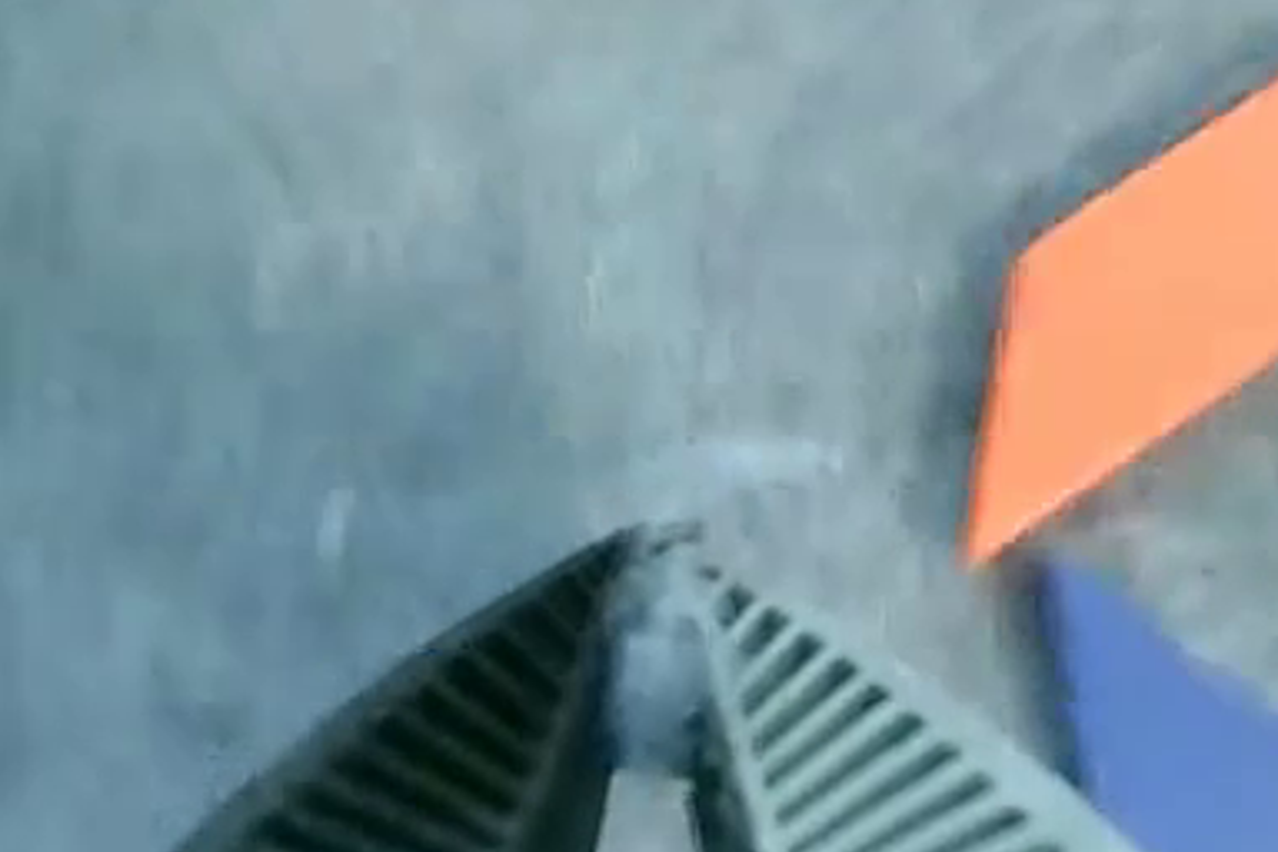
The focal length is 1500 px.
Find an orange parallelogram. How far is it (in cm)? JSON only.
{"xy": [1236, 244], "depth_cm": 16.2}
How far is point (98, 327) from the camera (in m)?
0.185
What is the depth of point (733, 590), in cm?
11.9
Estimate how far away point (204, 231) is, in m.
0.186
